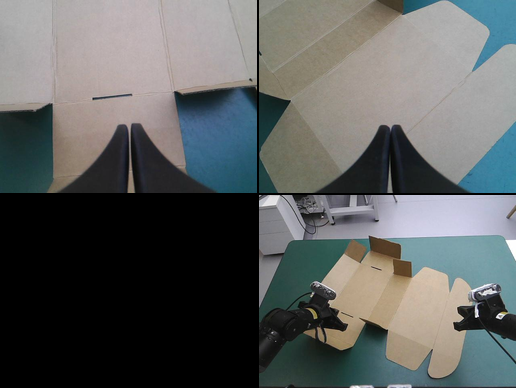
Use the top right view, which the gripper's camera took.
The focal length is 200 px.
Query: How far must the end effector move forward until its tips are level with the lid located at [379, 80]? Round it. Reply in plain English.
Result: Around 24 cm to go.
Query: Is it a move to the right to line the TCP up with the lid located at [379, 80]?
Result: No
